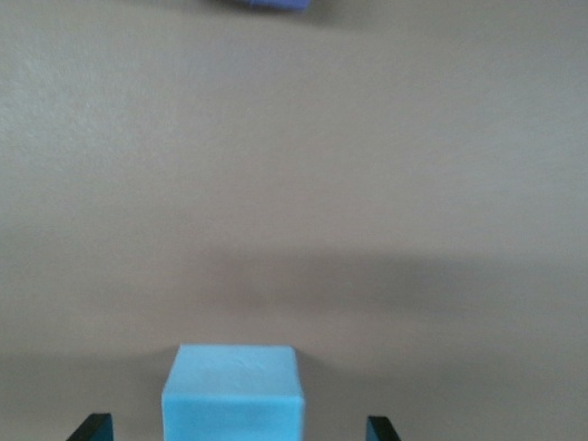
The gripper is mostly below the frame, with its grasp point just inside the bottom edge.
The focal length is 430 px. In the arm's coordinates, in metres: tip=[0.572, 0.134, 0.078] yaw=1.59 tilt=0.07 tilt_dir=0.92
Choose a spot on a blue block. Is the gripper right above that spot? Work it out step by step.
Blue block: at (233, 400)
Spot straight below the gripper: (243, 400)
Offset right in the image ≈ -0.004 m
Offset up in the image ≈ 0.001 m
Image right, in the arm's axes = (cos(yaw), sin(yaw)) = (cos(1.59), sin(1.59)) = (-0.019, 1.000)
Image up, in the arm's axes = (-sin(yaw), cos(yaw)) = (-1.000, -0.019)
Move = offset right * image right + offset up * image up = -0.004 * (-0.019, 1.000) + 0.001 * (-1.000, -0.019) = (-0.001, -0.004) m
Target = tip + move = (0.572, 0.134) + (-0.001, -0.004) = (0.571, 0.130) m
Distance to move = sqrt((-0.001)^2 + (-0.004)^2) = 0.004 m
Lined up (within 0.02 m)? 0.004 < 0.02, so yes
